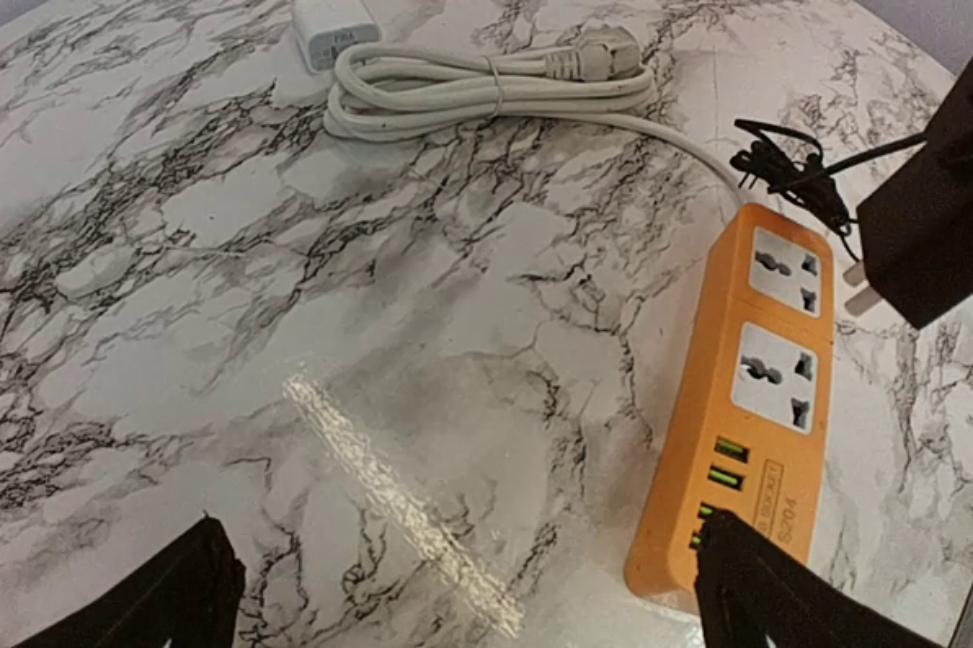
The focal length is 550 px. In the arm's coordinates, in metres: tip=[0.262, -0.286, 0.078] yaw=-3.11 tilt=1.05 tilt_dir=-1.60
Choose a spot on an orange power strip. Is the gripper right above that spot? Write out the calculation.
Orange power strip: at (746, 439)
Spot straight below the gripper: (445, 576)
Gap right in the picture ≈ 0.092 m
Gap up in the picture ≈ 0.031 m
Picture right, in the arm's axes = (cos(yaw), sin(yaw)) = (cos(-3.11), sin(-3.11)) = (-1.000, -0.032)
Picture up, in the arm's axes = (-sin(yaw), cos(yaw)) = (0.032, -1.000)
Move = gap right * picture right + gap up * picture up = 0.092 * (-1.000, -0.032) + 0.031 * (0.032, -1.000) = (-0.091, -0.034) m
New position = tip + move = (0.262, -0.286) + (-0.091, -0.034) = (0.171, -0.320) m
Distance to move = sqrt((-0.091)^2 + (-0.034)^2) = 0.097 m
Lined up (within 0.02 m)? 0.097 >= 0.02, so no
